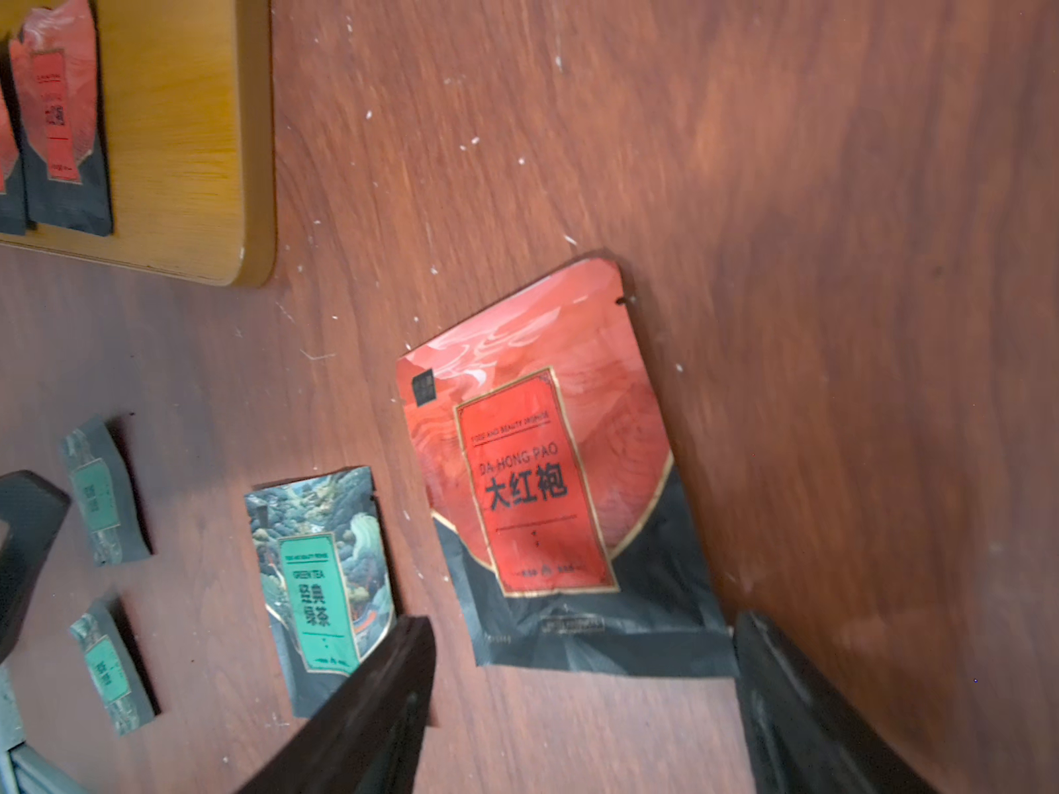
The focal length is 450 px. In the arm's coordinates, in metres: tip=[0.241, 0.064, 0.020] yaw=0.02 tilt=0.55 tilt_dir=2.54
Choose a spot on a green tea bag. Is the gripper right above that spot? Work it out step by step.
Green tea bag: at (92, 458)
Going straight down, the gripper lands at: (610, 610)
Gap right in the image ≈ -0.321 m
Gap up in the image ≈ -0.014 m, after correcting for the viewing angle (in raw pixels, the point is above the landing spot)
Image right, in the arm's axes = (cos(yaw), sin(yaw)) = (cos(0.02), sin(0.02)) = (1.000, 0.020)
Image up, in the arm's axes = (-sin(yaw), cos(yaw)) = (-0.020, 1.000)
Move = gap right × image right + gap up × image up = -0.321 × (1.000, 0.020) + (-0.014) × (-0.020, 1.000) = (-0.321, -0.020) m
Goal = tip + move = (0.241, 0.064) + (-0.321, -0.020) = (-0.080, 0.044) m
Distance to move = √((-0.321)² + (-0.020)²) = 0.322 m
Lined up (within 0.02 m)? 0.322 ≥ 0.02, so no
